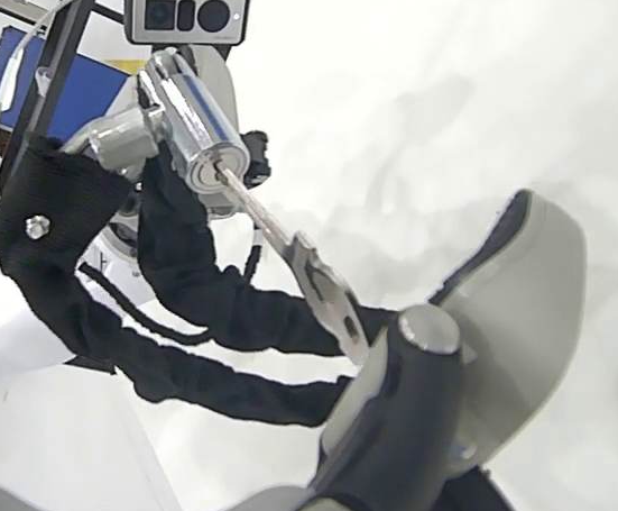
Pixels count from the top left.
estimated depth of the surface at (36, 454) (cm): 267.7
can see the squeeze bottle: No.
